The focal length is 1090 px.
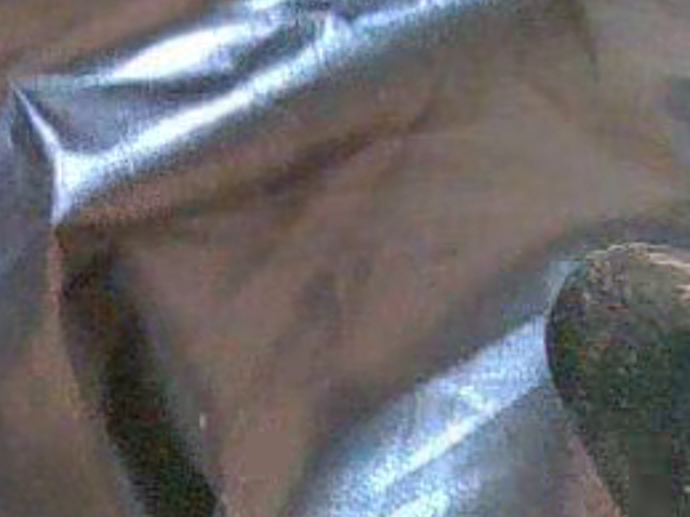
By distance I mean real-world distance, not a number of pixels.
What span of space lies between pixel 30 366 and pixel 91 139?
55 mm

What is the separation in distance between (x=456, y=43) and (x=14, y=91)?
0.367 feet

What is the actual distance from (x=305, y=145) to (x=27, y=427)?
91 millimetres

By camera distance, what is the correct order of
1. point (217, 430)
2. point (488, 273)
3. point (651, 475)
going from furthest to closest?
point (488, 273) → point (217, 430) → point (651, 475)

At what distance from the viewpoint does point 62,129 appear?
21.0 cm

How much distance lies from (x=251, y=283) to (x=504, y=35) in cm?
11.3

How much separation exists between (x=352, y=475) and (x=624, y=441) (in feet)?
0.289

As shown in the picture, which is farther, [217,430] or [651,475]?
[217,430]

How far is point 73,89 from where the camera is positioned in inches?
8.50

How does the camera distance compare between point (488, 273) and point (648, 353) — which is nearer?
point (648, 353)

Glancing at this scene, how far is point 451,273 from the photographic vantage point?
0.705 ft

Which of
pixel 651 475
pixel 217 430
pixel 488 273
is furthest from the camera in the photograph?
pixel 488 273

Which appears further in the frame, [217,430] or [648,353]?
[217,430]

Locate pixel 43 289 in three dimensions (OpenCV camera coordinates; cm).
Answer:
(-5.2, 0.5, 18.6)

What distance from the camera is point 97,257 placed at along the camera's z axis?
0.639ft

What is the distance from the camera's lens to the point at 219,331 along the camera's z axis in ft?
0.628

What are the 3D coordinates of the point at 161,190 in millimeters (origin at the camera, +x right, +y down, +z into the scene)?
(-36, -13, 211)

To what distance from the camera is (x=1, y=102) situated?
0.207m

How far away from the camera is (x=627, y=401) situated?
0.094m

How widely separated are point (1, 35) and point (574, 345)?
0.168 metres

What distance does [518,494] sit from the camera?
18.4 cm

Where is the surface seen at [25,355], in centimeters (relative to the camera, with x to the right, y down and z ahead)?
(-5.3, 1.6, 17.5)

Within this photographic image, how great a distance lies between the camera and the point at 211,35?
9.41 inches
